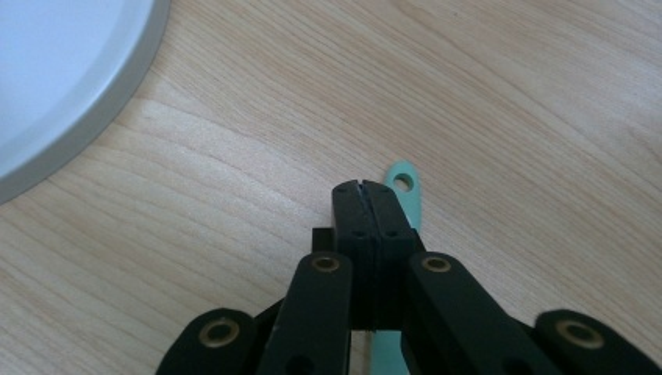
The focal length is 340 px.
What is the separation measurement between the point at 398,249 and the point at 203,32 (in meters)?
0.123

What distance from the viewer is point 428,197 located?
0.421ft

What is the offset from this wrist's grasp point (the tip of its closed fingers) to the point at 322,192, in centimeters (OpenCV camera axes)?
(-1.2, -0.6, 1.5)

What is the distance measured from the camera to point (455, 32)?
0.489 ft

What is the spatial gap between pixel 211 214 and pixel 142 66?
67 millimetres

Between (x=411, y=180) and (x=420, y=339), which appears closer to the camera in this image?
(x=420, y=339)

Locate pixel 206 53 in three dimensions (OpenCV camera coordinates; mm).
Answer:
(-51, -56, 140)

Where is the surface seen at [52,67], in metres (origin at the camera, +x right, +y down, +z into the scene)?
(-0.103, -0.045, 0.125)

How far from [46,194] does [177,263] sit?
0.180 ft

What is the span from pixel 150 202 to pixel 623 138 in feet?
0.622

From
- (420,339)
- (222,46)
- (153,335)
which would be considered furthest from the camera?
(222,46)

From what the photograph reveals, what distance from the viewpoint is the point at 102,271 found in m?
0.115

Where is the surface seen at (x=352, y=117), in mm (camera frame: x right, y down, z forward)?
(9, -28, 135)

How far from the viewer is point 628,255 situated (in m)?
0.127

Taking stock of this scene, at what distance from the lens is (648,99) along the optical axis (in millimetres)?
145

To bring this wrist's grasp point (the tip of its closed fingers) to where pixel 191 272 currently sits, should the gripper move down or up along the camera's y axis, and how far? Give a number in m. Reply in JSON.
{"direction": "down", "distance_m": 0.021}

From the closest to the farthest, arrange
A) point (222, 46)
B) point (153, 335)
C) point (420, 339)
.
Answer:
1. point (420, 339)
2. point (153, 335)
3. point (222, 46)

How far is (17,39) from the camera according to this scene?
12.7 centimetres

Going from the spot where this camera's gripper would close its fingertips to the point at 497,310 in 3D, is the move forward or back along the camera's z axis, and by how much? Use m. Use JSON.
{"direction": "back", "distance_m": 0.053}

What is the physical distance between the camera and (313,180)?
12.8 centimetres

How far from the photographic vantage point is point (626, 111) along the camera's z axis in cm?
14.3

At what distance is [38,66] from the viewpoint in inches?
4.93

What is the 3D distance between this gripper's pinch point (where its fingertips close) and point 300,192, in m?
0.025

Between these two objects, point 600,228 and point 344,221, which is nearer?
point 344,221

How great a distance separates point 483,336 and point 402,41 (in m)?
0.128

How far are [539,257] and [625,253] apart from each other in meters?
0.034
